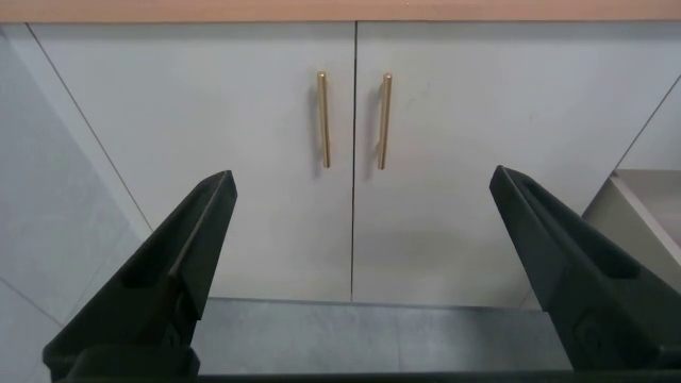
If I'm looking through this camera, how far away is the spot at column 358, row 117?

46.6 cm

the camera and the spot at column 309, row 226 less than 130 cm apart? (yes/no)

yes

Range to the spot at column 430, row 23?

37.7 cm

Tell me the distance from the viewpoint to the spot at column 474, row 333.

88.1 cm

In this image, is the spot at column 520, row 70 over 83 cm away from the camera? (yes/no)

no

